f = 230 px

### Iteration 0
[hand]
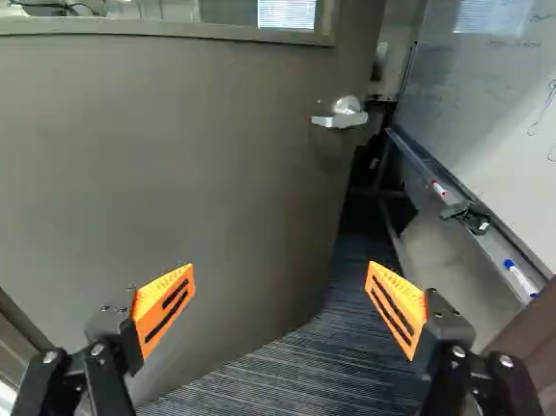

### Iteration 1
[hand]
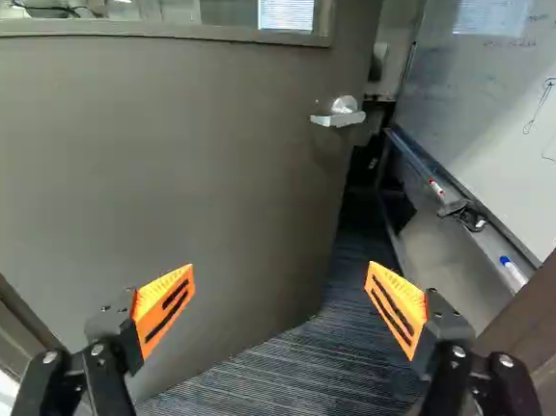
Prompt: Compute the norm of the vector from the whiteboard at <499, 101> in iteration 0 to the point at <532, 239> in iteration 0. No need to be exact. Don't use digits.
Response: fifty centimetres

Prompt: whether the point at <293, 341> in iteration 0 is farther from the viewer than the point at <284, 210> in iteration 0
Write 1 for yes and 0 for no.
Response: 1

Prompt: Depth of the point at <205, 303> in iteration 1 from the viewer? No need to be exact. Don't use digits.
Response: seventy-eight centimetres

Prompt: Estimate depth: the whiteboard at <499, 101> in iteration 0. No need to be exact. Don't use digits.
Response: eighty-one centimetres

